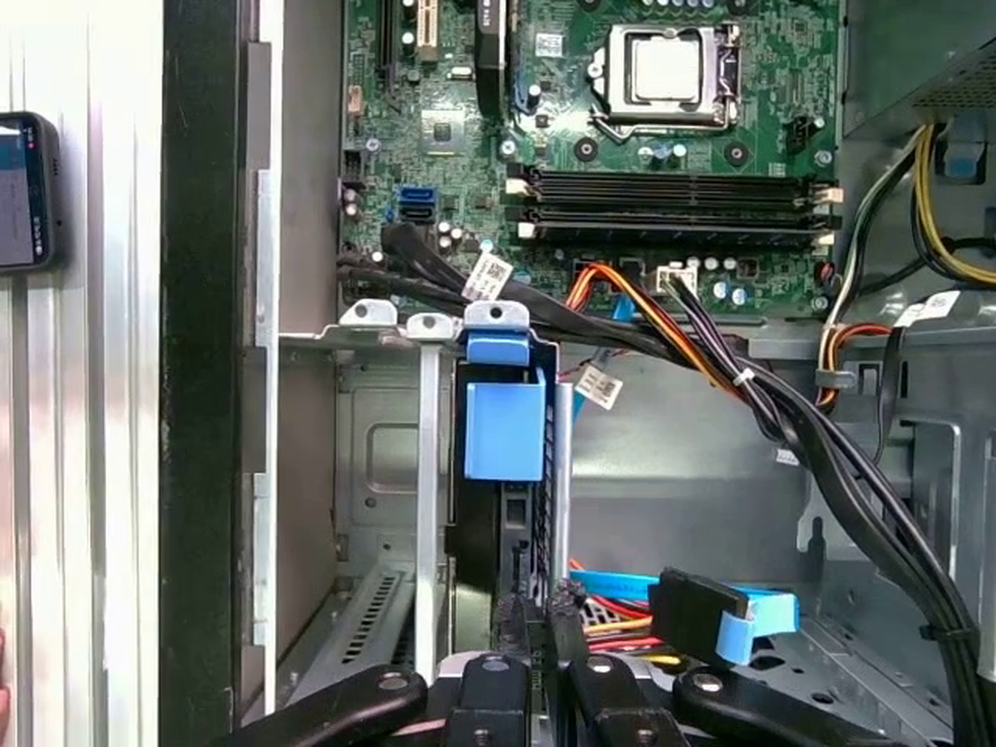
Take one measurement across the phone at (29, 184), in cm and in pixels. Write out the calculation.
Actual size ≈ 7.8 cm
Endpoints: (29, 112), (29, 270)
Size in the image = 270 - 112 = 158 px
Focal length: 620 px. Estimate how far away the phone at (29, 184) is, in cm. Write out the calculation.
Distance = focal length × actual size / size in the image = 620 × 7.8 / 158 = 30.6 cm
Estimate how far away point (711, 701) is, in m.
0.10
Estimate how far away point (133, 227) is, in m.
0.32
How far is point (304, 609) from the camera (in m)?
0.24
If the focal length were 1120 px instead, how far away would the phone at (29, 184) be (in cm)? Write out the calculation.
Distance = focal length × actual size / size in the image = 1120 × 7.8 / 158 = 55.3 cm
